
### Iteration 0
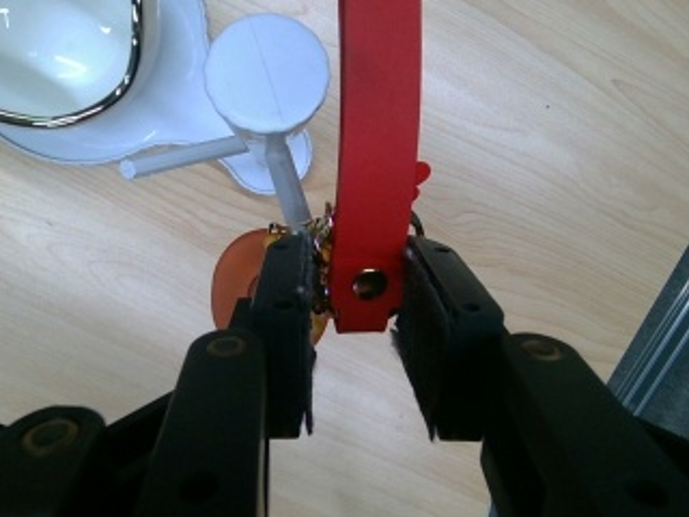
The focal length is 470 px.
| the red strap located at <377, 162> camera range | 9cm. |

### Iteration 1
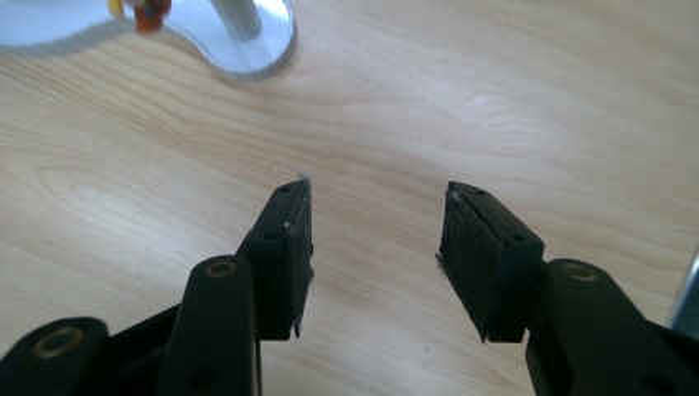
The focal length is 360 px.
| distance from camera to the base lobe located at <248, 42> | 20cm. |
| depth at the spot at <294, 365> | 22cm. |
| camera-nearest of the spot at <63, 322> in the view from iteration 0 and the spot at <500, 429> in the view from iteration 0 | The spot at <500, 429> in the view from iteration 0. |
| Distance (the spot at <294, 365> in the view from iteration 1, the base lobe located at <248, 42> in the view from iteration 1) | 20cm. |
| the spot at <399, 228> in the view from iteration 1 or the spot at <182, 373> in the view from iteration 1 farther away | The spot at <399, 228> in the view from iteration 1. |
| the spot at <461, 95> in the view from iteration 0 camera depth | 34cm. |
